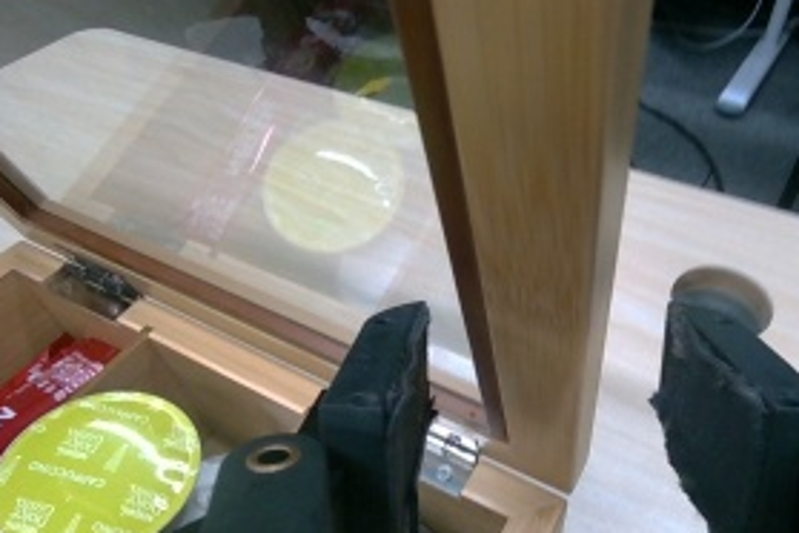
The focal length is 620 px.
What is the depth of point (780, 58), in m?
1.720
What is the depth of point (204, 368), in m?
0.200
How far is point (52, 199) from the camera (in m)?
0.223
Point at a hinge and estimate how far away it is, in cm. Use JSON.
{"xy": [453, 445], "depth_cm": 18.1}
